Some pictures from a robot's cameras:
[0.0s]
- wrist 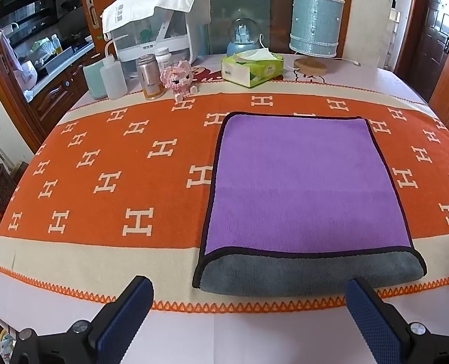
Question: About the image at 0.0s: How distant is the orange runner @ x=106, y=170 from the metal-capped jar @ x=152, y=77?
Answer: Just about 0.257 meters.

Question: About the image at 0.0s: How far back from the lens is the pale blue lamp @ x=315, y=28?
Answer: Somewhere near 0.463 meters.

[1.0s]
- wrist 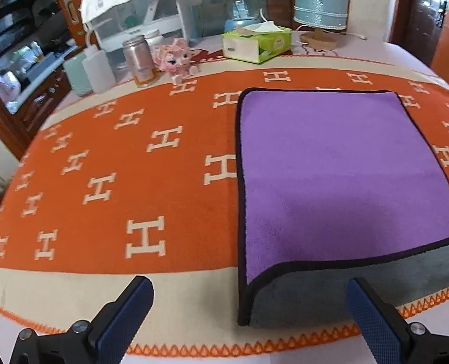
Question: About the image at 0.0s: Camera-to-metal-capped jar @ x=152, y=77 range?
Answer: I'd say 0.496 meters.

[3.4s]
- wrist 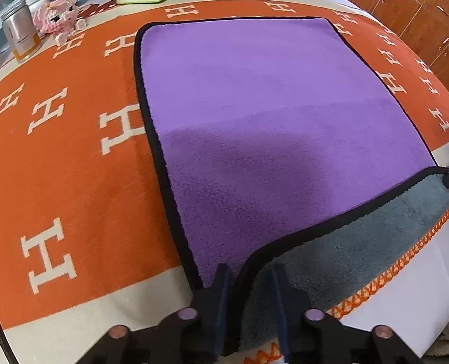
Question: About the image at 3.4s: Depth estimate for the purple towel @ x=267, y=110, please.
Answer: I'd say 0.182 meters.

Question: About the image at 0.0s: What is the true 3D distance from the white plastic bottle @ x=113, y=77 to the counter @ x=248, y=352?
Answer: The distance is about 0.681 meters.

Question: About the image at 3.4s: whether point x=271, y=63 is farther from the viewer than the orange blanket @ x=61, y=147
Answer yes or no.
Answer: Yes.

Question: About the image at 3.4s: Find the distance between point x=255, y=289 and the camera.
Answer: Estimated at 0.112 meters.

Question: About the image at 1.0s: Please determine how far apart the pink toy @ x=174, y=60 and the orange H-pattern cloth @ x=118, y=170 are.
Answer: Just about 0.241 meters.

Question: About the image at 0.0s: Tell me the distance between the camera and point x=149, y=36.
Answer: Roughly 0.595 meters.

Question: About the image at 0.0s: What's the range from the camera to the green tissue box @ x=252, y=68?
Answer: Estimated at 0.483 meters.

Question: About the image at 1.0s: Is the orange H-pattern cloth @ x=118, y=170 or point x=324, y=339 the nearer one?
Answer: Point x=324, y=339 is closest.

